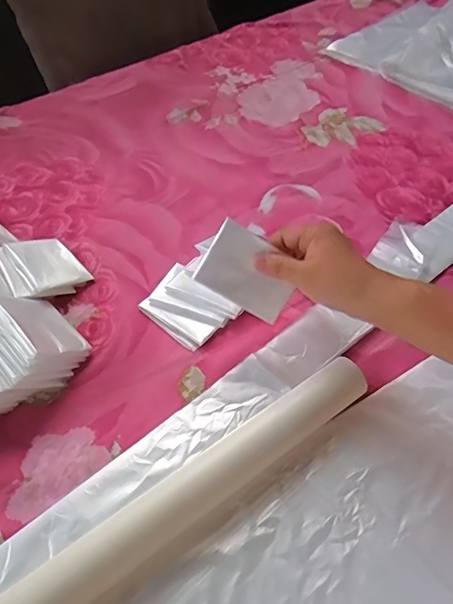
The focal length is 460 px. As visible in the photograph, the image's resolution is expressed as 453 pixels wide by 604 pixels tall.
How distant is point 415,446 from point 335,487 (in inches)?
3.23

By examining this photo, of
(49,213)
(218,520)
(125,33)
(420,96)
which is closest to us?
(218,520)

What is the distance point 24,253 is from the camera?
0.50 meters

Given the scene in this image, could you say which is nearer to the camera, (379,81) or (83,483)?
(83,483)

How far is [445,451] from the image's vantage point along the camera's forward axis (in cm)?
38.2

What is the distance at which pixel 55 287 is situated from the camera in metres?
0.48

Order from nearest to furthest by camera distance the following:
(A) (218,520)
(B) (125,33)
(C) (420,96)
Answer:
(A) (218,520)
(C) (420,96)
(B) (125,33)

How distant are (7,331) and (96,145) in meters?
0.36

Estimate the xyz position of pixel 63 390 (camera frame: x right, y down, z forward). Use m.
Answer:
(-0.154, 0.084, 0.427)

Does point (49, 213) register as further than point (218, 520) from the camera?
Yes

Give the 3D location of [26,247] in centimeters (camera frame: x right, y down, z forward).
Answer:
(-22.1, -5.9, 51.0)

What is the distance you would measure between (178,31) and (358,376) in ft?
3.08

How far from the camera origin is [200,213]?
575 millimetres

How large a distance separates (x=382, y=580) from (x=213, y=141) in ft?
1.87

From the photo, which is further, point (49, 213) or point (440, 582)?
point (49, 213)

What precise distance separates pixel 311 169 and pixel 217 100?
0.22 m

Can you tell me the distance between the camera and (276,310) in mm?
418

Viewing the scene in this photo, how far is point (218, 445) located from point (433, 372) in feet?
0.71

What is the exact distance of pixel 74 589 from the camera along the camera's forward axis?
0.30 m

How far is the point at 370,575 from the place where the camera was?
0.33 metres

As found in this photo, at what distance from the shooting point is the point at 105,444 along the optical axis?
393mm

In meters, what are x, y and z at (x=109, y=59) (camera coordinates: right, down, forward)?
(-0.239, -0.495, 0.964)

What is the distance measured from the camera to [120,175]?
627 millimetres
